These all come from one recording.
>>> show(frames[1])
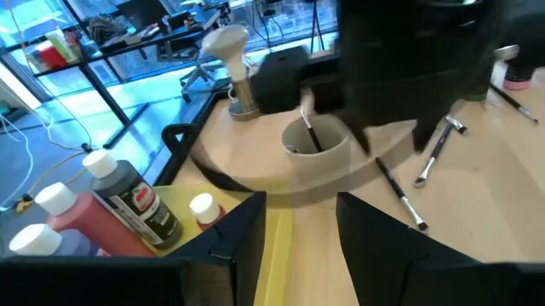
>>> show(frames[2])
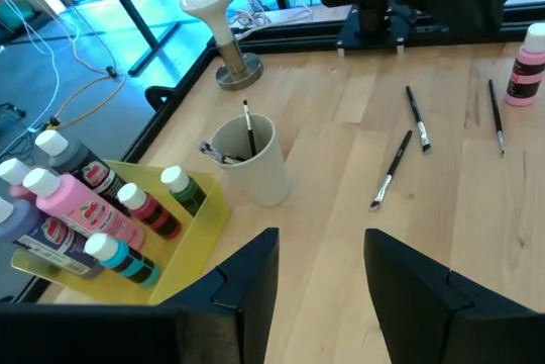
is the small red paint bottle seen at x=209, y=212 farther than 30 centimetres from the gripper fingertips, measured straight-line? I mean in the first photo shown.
no

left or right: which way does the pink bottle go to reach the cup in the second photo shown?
right

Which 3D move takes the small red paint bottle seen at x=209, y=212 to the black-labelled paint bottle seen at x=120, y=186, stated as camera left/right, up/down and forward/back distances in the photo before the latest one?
left 10.6 centimetres / up 2.5 centimetres / forward 1.8 centimetres

